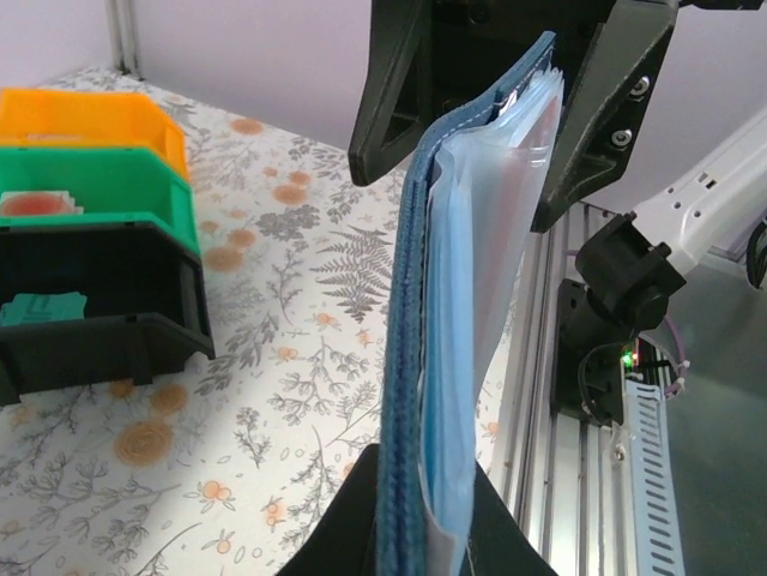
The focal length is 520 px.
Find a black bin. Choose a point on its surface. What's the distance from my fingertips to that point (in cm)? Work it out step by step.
Where the fingertips would meet: at (418, 474), depth ≈ 9.5 cm
Black bin: at (119, 263), depth ≈ 46.0 cm
Ahead = object depth - fingertip depth = 46.0 - 9.5 = 36.5 cm
Right of the fingertips ≈ -26.0 cm
Down from the fingertips ≈ -5.5 cm
Straight-line distance = sqrt(ahead^2 + right^2 + down^2) = sqrt(36.5^2 + (-26.0)^2 + (-5.5)^2) = 45.1 cm
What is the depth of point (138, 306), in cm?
47.4
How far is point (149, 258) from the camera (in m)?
0.468
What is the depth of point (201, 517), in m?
0.360
